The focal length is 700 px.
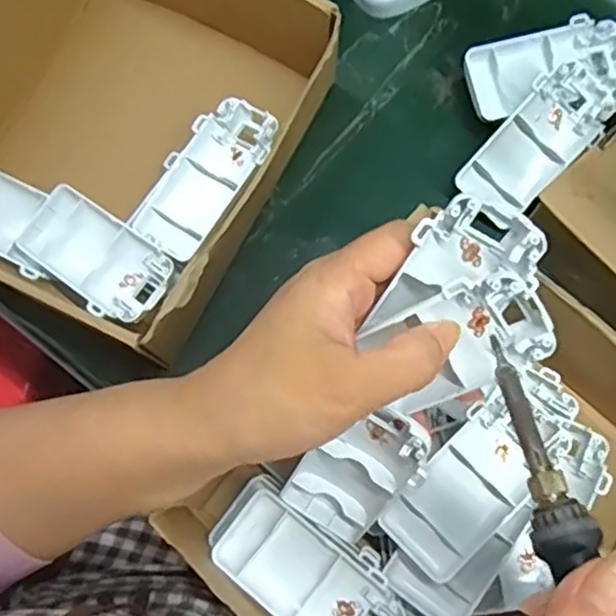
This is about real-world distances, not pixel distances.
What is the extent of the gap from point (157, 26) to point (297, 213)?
0.179m

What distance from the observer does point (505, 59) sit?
1.391 feet

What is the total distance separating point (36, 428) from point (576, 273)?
0.296m

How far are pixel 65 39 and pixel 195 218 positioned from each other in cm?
14.7

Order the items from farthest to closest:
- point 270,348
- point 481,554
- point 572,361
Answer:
1. point 572,361
2. point 481,554
3. point 270,348

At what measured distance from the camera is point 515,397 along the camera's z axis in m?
0.259

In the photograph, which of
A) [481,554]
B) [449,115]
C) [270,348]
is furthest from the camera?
[449,115]

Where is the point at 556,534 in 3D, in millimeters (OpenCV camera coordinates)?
(83, 76, 230)

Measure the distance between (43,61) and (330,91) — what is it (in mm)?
177

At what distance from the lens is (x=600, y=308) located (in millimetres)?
395

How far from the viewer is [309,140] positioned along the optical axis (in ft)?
1.436

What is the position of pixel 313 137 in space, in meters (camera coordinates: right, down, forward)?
(0.004, -0.105, 0.438)

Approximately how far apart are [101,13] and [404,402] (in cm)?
33.3

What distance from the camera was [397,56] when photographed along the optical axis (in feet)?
1.482

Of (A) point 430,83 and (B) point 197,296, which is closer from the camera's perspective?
(B) point 197,296

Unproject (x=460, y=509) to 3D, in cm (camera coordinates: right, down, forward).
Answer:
(7.4, 9.8, 33.5)

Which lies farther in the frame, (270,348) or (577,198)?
(577,198)

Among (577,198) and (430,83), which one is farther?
(430,83)

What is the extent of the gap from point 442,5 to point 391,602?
1.189ft

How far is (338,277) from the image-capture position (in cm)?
27.5

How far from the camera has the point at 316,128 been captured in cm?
44.1

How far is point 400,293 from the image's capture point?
11.73 inches

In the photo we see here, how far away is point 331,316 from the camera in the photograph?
0.897 feet
